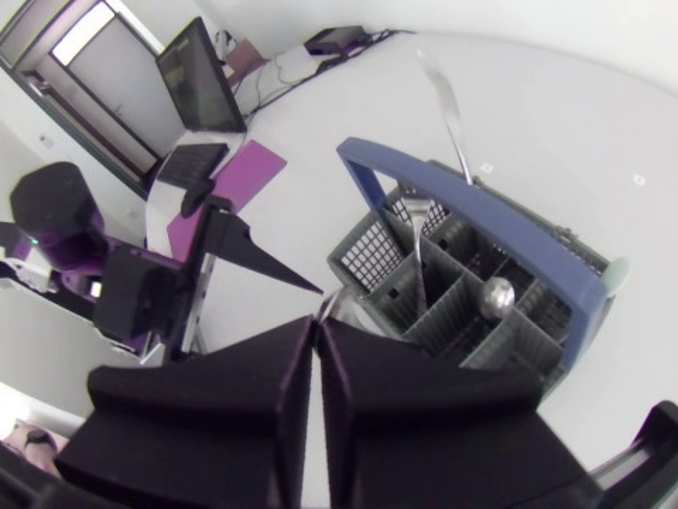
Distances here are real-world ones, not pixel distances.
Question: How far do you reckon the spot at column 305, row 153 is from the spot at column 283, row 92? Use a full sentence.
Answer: The distance of the spot at column 305, row 153 from the spot at column 283, row 92 is about 16.6 in.

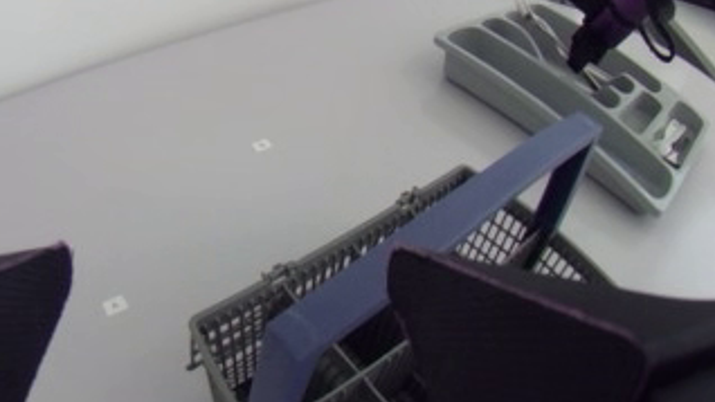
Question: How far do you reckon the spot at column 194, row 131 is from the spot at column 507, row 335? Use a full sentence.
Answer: The distance of the spot at column 194, row 131 from the spot at column 507, row 335 is about 19.9 in.

